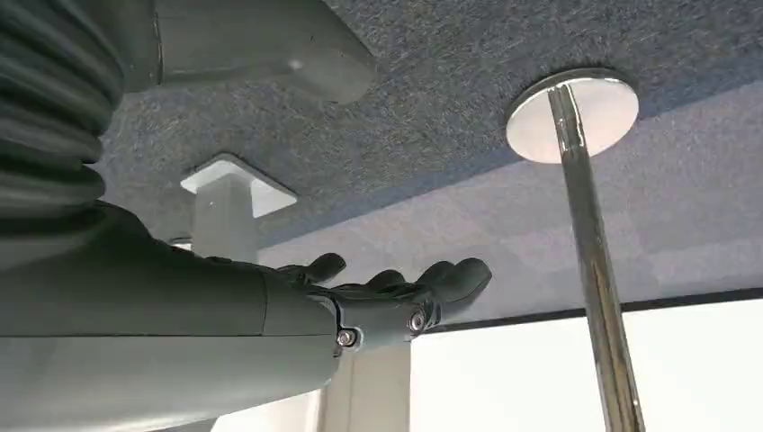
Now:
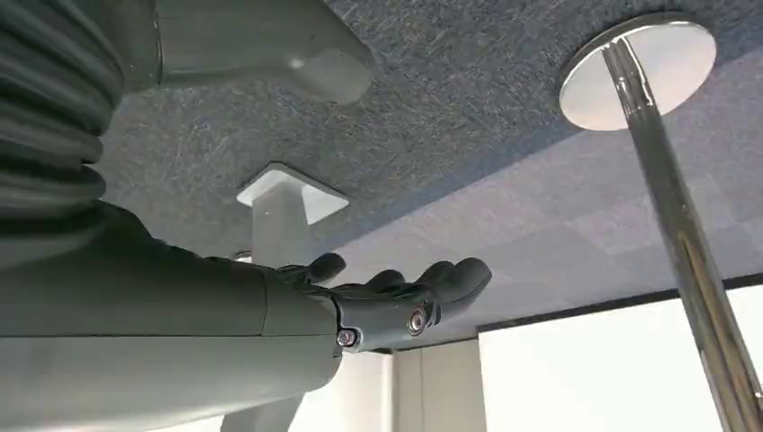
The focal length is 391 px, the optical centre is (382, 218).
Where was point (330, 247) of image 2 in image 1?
[273, 242]
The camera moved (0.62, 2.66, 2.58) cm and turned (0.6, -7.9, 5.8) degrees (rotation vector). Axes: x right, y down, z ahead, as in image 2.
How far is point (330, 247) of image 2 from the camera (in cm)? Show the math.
Same point in image 1: (273, 242)
Lens distortion: small
With the camera's turn undone = (273, 242) rotated by (-0.6, 7.9, -5.8) degrees = (332, 253)
Parallax in y = 253 - 247 = 6 px, too small to triangulate
Depth ≈ 160.2 cm
